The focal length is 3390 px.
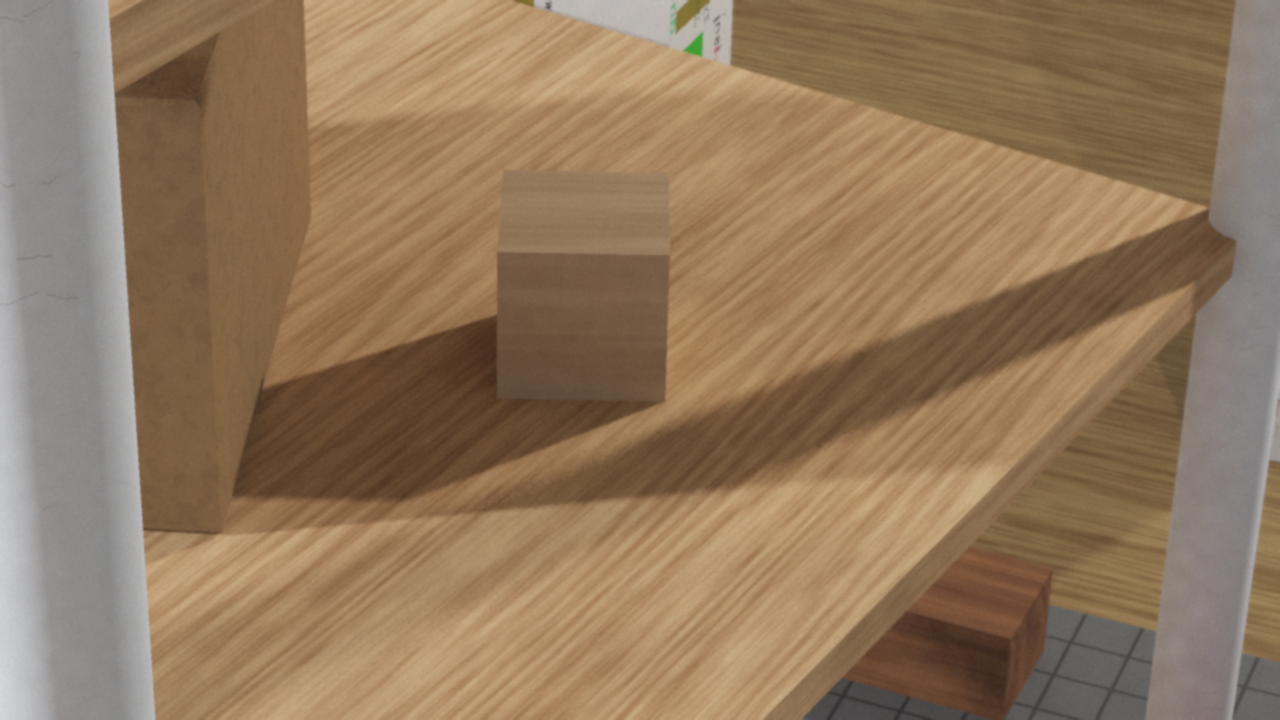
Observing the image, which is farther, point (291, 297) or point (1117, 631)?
point (1117, 631)

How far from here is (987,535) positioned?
97.78 inches

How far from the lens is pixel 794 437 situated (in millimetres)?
589

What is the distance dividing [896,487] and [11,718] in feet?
0.829

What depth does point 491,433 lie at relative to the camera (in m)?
0.587

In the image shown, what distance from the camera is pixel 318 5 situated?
0.731 meters

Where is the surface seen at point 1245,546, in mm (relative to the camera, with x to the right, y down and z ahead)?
(123, 38, 690)

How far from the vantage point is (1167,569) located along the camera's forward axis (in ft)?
2.295

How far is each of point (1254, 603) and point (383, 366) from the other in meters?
1.884

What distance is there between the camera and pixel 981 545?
8.112 feet

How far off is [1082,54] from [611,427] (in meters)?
2.626

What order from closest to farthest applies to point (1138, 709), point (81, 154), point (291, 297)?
point (81, 154), point (291, 297), point (1138, 709)

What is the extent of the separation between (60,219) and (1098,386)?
1.056 ft

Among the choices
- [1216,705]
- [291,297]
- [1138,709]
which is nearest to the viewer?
[291,297]

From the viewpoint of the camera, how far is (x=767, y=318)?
2.043 feet

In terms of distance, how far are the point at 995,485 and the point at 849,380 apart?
40mm

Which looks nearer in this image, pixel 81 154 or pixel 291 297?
pixel 81 154

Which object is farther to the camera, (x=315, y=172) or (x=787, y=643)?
(x=315, y=172)

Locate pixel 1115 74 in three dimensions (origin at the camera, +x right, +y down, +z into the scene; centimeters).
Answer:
(43.9, -26.4, 313.2)

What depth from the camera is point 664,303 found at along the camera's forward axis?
587mm

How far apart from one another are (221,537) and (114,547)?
220mm

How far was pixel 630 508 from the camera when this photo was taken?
0.569 metres

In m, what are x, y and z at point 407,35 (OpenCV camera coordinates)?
(-0.049, -0.069, 0.720)
